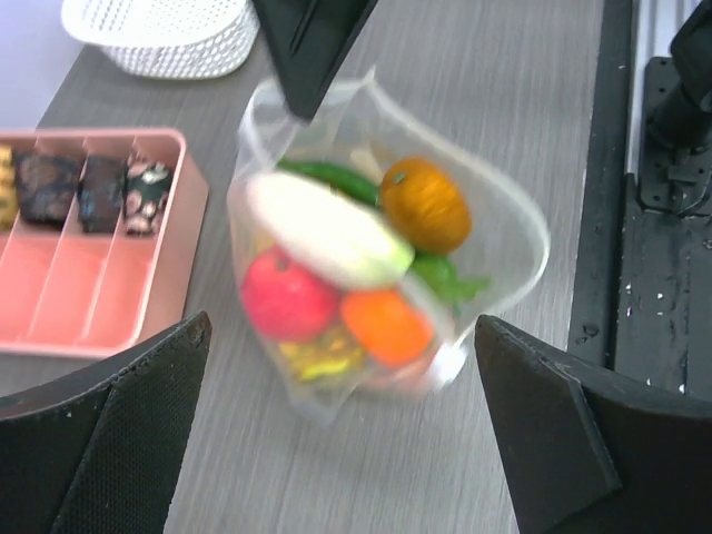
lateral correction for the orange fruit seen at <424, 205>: right
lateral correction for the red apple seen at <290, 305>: left
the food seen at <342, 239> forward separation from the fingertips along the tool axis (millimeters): 113
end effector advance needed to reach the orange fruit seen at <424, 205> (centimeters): 12.1
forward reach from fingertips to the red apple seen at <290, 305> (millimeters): 100
